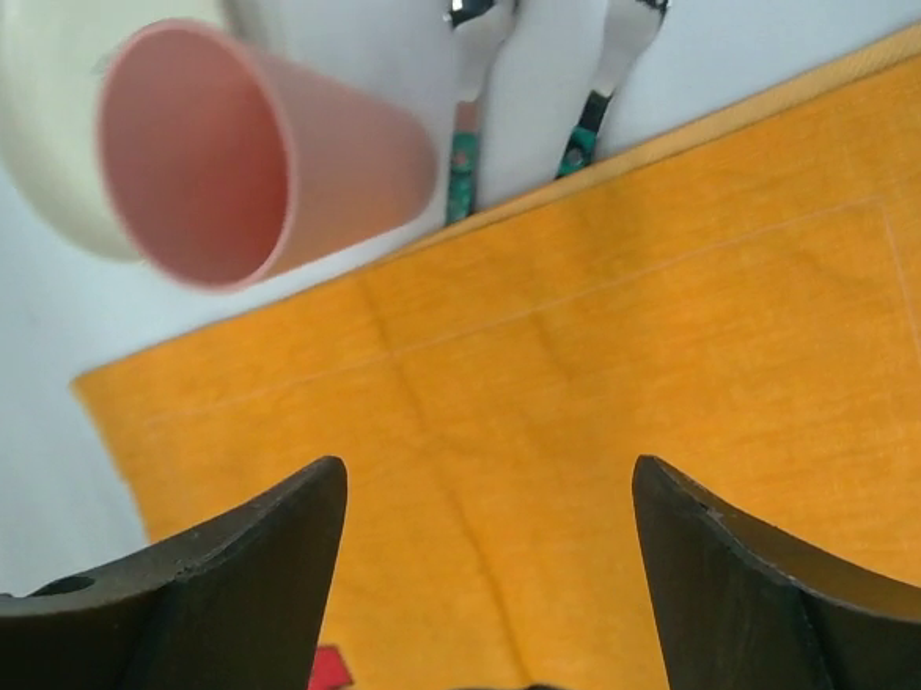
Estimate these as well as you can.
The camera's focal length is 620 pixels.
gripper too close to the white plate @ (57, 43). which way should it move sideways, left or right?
right

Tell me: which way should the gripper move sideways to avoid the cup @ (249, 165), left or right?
right

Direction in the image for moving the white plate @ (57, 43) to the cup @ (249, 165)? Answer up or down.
down

